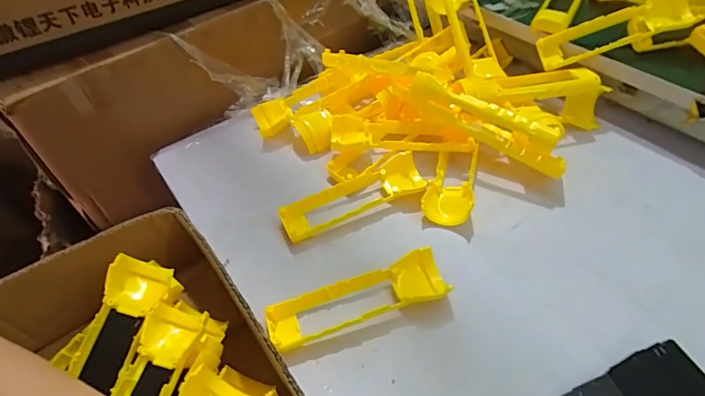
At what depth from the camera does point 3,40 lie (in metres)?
0.444

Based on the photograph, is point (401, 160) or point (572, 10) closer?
point (401, 160)

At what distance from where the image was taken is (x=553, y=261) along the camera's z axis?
431 millimetres

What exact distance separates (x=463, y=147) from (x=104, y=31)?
0.428m

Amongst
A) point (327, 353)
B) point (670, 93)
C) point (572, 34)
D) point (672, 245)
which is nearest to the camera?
point (327, 353)

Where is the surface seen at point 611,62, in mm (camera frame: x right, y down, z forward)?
(305, -159, 515)

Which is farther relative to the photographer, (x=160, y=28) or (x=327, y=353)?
(x=160, y=28)

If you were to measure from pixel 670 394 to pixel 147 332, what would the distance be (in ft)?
1.362

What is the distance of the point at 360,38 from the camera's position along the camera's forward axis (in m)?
0.660

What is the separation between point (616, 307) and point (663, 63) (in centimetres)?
31.9

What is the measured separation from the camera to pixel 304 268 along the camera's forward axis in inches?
17.95

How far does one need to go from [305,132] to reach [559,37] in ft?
1.104

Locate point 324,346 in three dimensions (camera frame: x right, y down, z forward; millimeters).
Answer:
(-24, 129, 380)

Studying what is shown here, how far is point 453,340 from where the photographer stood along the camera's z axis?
0.380 meters

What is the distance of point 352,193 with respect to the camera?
0.489 m

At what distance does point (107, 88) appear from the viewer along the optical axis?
0.516 metres

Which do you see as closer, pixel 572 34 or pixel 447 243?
pixel 447 243

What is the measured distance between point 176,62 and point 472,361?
468 millimetres

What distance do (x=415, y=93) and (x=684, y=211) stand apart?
0.997 feet

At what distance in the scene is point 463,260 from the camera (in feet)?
1.407

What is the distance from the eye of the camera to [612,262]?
42.6 centimetres

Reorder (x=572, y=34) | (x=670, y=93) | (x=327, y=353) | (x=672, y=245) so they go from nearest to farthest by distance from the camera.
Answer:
(x=327, y=353) < (x=672, y=245) < (x=670, y=93) < (x=572, y=34)

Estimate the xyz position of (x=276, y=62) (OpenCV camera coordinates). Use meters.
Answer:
(-0.104, -0.188, 0.603)
